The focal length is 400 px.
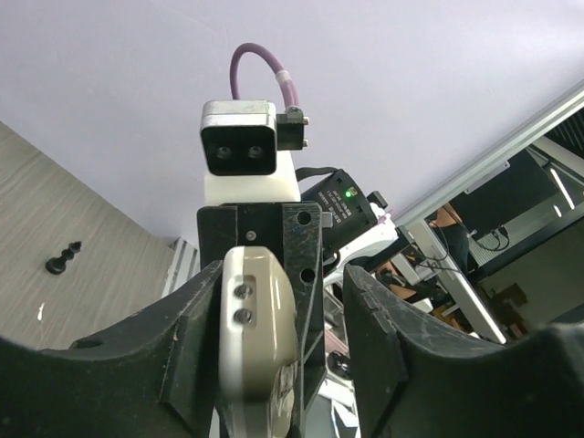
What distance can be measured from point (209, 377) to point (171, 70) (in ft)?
2.113

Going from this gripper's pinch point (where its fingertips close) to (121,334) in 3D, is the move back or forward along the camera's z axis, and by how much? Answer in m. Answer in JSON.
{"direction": "back", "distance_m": 0.071}

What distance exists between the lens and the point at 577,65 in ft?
2.335

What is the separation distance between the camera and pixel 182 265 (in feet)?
2.619

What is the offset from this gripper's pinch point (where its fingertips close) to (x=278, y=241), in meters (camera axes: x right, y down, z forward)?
(-0.005, -0.006, 0.080)

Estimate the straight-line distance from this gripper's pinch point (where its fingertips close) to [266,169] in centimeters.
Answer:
10.4

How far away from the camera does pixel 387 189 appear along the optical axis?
82.3cm

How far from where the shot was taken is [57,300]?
53.4 centimetres

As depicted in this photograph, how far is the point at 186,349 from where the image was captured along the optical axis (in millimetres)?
87

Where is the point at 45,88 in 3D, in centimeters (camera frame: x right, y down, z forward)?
(-40.9, -21.7, 64.7)

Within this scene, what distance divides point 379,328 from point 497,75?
2.536ft

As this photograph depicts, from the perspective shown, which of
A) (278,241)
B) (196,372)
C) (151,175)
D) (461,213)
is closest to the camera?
(196,372)

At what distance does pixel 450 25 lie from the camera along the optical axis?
659mm

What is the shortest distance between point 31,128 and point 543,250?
5.166 m

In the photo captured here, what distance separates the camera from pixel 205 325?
106 millimetres

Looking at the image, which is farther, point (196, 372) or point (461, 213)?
point (461, 213)

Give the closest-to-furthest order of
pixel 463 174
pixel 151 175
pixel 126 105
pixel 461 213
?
pixel 126 105 → pixel 151 175 → pixel 463 174 → pixel 461 213

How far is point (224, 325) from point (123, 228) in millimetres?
685

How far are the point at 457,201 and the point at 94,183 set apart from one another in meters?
0.826

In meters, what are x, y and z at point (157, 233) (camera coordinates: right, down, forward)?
(-0.279, 0.029, 0.815)

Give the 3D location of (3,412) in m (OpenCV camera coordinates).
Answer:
(-0.027, 0.018, 0.037)

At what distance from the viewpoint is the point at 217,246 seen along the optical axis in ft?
0.718

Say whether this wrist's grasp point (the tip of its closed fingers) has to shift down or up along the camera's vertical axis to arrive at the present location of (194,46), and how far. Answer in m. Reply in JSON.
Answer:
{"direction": "up", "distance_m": 0.301}

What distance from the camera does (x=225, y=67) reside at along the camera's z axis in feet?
2.172

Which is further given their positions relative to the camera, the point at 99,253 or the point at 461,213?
the point at 461,213

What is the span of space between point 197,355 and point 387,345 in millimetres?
47

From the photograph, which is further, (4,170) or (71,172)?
(71,172)
